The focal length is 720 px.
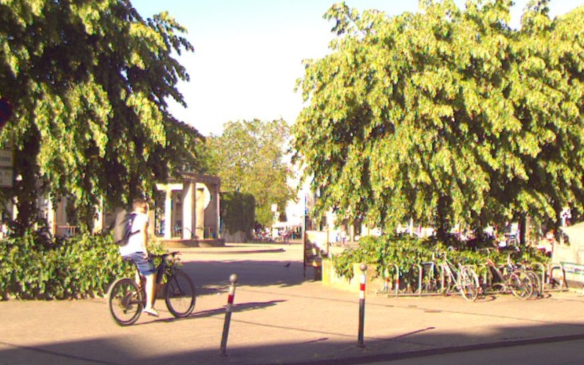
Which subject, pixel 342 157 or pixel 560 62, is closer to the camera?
pixel 342 157

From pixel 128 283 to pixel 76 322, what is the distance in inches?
37.2

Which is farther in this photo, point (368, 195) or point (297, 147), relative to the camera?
point (297, 147)

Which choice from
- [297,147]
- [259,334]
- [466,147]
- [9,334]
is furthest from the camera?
[297,147]

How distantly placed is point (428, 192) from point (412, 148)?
3.78 feet

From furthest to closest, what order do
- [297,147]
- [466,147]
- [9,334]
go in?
[297,147] > [466,147] > [9,334]

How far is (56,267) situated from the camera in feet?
44.5

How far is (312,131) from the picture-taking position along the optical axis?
658 inches

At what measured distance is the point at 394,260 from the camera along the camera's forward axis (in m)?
15.9

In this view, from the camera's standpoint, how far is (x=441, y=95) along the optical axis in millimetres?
16036

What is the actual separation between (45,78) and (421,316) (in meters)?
9.82

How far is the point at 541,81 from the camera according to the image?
16725 millimetres

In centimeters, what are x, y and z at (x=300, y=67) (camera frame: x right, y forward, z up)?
(19, 1751, 264)

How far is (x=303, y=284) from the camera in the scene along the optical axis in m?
16.5

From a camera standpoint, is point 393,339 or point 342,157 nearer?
point 393,339

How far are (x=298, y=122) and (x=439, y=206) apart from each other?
179 inches

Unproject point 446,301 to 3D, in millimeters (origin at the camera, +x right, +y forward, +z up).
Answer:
(2988, 14090, -2226)

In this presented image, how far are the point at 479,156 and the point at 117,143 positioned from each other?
833 cm

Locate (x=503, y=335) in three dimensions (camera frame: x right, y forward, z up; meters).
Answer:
(3.07, 10.54, -2.15)

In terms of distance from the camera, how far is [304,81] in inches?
699

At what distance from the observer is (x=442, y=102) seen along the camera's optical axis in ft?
49.9

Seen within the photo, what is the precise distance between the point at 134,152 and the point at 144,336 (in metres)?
5.66

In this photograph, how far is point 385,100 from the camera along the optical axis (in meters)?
16.5
